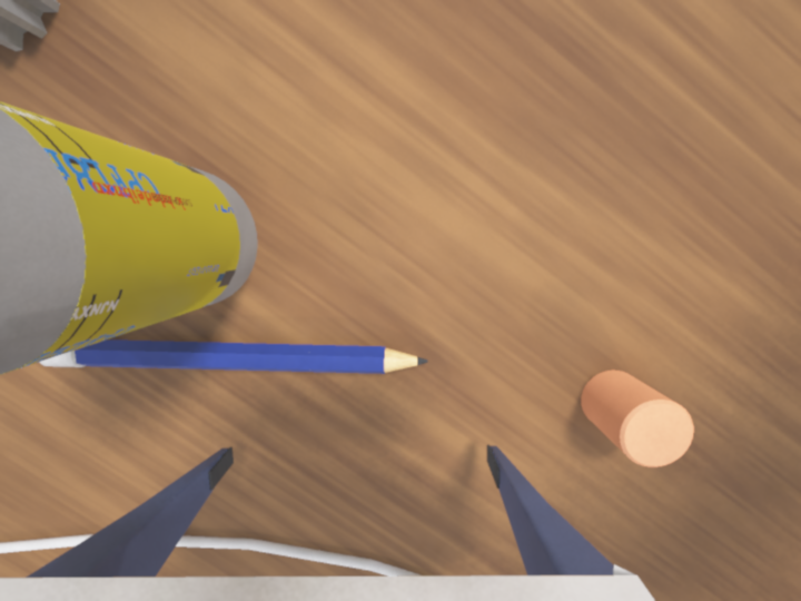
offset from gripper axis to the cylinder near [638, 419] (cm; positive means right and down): (+9.2, -2.0)
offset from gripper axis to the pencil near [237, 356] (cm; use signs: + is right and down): (-4.6, -3.5)
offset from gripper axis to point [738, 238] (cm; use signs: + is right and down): (+14.1, -7.8)
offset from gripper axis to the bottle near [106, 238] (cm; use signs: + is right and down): (-4.0, -7.7)
